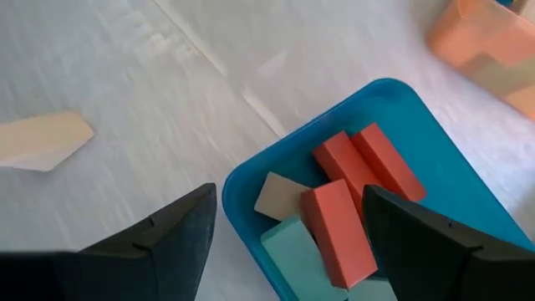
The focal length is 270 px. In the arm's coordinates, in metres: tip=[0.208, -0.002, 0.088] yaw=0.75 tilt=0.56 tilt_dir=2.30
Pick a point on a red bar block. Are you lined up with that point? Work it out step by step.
Red bar block: at (328, 207)
Where the gripper would land: (280, 200)
Offset right in the image ≈ 0.028 m
Offset up in the image ≈ -0.005 m
Image right, in the arm's axes = (cos(yaw), sin(yaw)) = (cos(0.75), sin(0.75)) = (0.732, 0.682)
Image up, in the arm's axes = (-sin(yaw), cos(yaw)) = (-0.682, 0.732)
Move = offset right * image right + offset up * image up = 0.028 * (0.732, 0.682) + (-0.005) * (-0.682, 0.732) = (0.024, 0.015) m
Target = tip + move = (0.208, -0.002) + (0.024, 0.015) = (0.232, 0.013) m
Distance to move = sqrt(0.024^2 + 0.015^2) = 0.028 m
Lined up (within 0.02 m)? 0.028 >= 0.02, so no
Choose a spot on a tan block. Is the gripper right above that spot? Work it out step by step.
Tan block: at (42, 139)
Where the gripper would land: (280, 200)
Offset right in the image ≈ -0.162 m
Offset up in the image ≈ 0.040 m
Image right, in the arm's axes = (cos(yaw), sin(yaw)) = (cos(0.75), sin(0.75)) = (0.732, 0.682)
Image up, in the arm's axes = (-sin(yaw), cos(yaw)) = (-0.682, 0.732)
Move = offset right * image right + offset up * image up = -0.162 * (0.732, 0.682) + 0.040 * (-0.682, 0.732) = (-0.146, -0.081) m
Target = tip + move = (0.208, -0.002) + (-0.146, -0.081) = (0.062, -0.083) m
Distance to move = sqrt((-0.146)^2 + (-0.081)^2) = 0.167 m
Lined up (within 0.02 m)? 0.167 >= 0.02, so no
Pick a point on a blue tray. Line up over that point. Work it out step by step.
Blue tray: at (387, 104)
Where the gripper would land: (280, 200)
Offset right in the image ≈ 0.067 m
Offset up in the image ≈ 0.059 m
Image right, in the arm's axes = (cos(yaw), sin(yaw)) = (cos(0.75), sin(0.75)) = (0.732, 0.682)
Image up, in the arm's axes = (-sin(yaw), cos(yaw)) = (-0.682, 0.732)
Move = offset right * image right + offset up * image up = 0.067 * (0.732, 0.682) + 0.059 * (-0.682, 0.732) = (0.009, 0.089) m
Target = tip + move = (0.208, -0.002) + (0.009, 0.089) = (0.217, 0.087) m
Distance to move = sqrt(0.009^2 + 0.089^2) = 0.089 m
Lined up before moving (within 0.02 m)? 0.089 >= 0.02, so no
